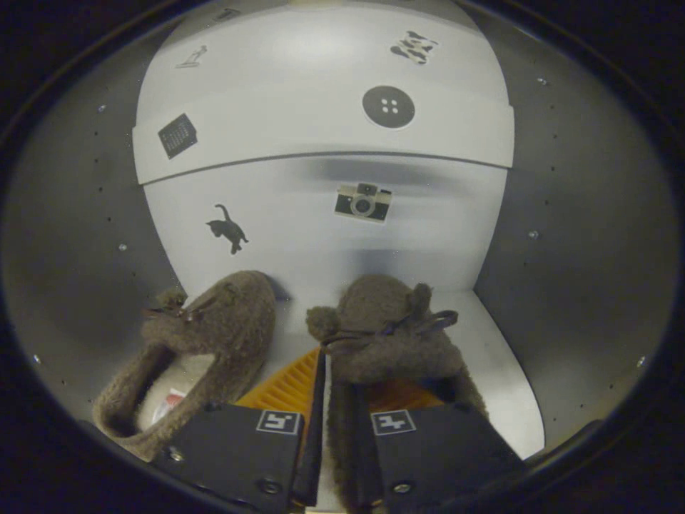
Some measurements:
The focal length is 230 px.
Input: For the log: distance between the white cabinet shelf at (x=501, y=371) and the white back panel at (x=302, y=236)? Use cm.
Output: Close to 21.4 centimeters.
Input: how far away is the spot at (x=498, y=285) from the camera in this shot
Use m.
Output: The camera is 0.195 meters from the spot at (x=498, y=285).
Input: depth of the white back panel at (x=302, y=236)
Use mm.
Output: Close to 192 millimeters.
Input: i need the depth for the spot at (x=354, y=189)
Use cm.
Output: About 17.1 centimeters from the camera.
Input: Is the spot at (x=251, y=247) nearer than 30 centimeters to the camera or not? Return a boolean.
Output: True
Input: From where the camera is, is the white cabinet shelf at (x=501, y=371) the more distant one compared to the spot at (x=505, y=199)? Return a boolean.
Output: False
